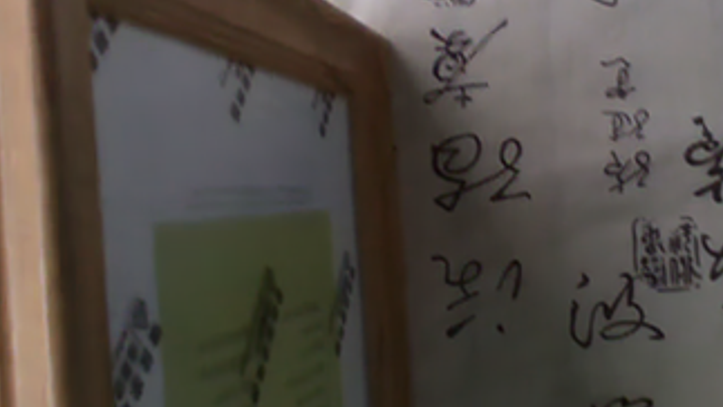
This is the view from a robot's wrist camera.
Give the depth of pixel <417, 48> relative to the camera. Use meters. 0.429m
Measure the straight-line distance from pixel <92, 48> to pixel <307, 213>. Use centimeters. 13.0cm
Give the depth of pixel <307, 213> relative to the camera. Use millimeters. 316mm
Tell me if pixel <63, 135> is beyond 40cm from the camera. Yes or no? No
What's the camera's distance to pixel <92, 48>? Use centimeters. 19.4cm
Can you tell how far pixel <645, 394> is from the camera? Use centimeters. 41.8cm
